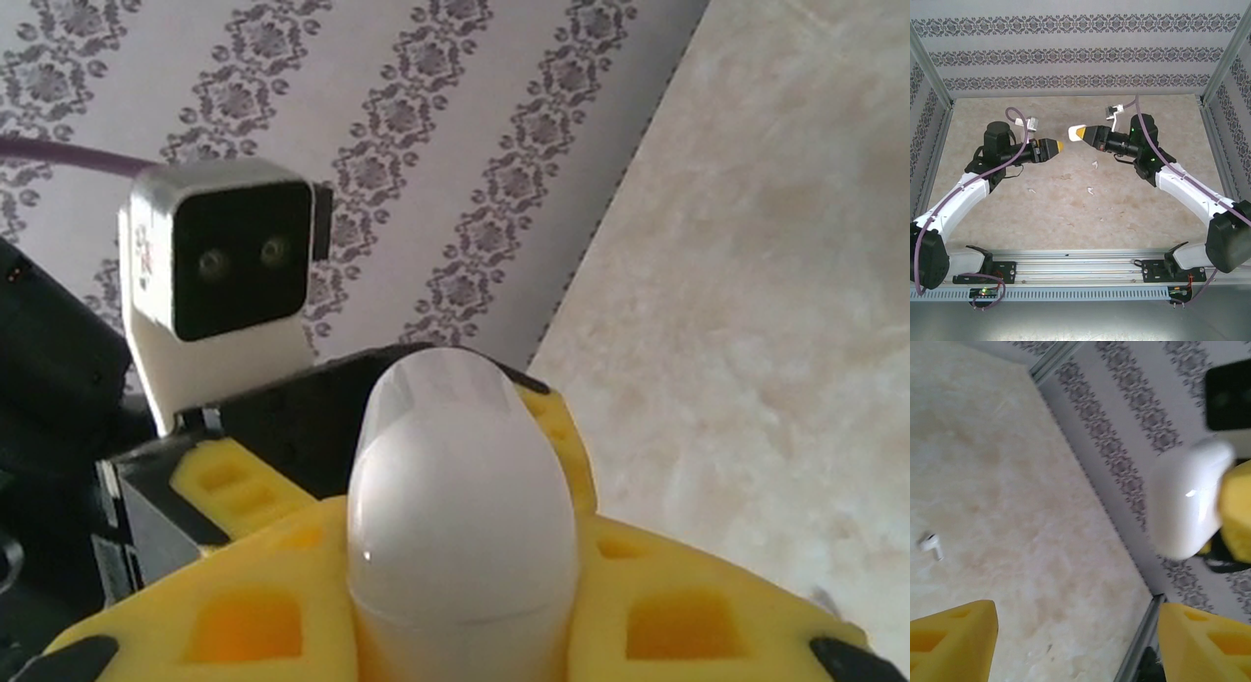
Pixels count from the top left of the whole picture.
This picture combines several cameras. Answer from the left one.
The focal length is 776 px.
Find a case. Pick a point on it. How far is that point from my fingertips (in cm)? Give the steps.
Where the fingertips would meet: at (469, 552), depth ≈ 9.3 cm
Case: at (460, 468), depth ≈ 7.7 cm
Ahead = object depth − fingertip depth = 7.7 − 9.3 = -1.6 cm
Right of the fingertips ≈ -0.1 cm
Down from the fingertips ≈ -1.5 cm
Total distance = √(ahead² + right² + down²) = √((-1.6)² + (-0.1)² + (-1.5)²) = 2.2 cm
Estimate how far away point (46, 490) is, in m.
0.22
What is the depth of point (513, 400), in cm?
9.1
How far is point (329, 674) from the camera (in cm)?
6.6
